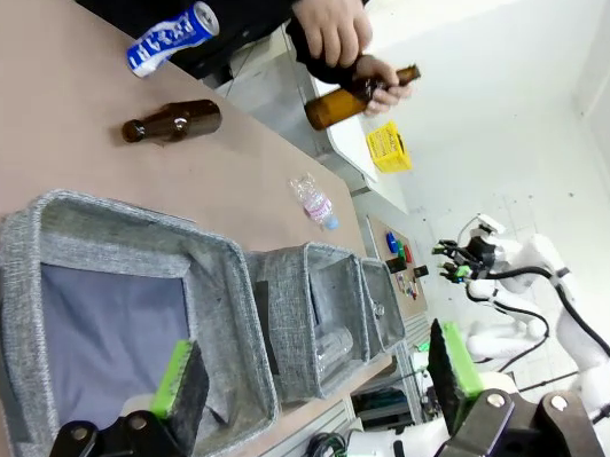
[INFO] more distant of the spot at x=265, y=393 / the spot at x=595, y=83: the spot at x=595, y=83
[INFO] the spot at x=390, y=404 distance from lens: 236 centimetres
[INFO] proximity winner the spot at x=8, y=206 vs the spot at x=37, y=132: the spot at x=8, y=206
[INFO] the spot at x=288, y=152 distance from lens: 95 centimetres
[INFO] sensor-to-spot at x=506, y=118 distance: 335 centimetres
